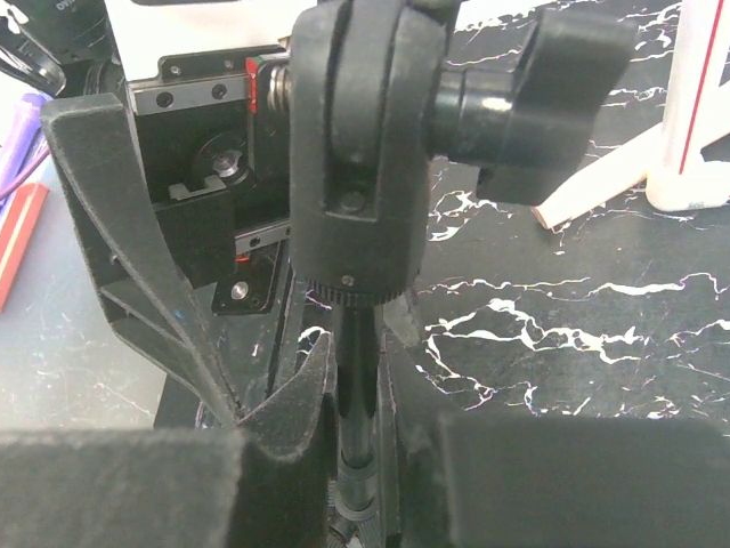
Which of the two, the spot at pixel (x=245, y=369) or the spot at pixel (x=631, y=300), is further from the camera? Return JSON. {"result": "spot at pixel (x=245, y=369)"}
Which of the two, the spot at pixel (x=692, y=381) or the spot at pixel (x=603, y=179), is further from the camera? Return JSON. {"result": "spot at pixel (x=603, y=179)"}
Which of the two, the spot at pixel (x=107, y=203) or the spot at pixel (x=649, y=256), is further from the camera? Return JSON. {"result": "spot at pixel (x=649, y=256)"}
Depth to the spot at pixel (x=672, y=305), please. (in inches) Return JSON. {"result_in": 14}
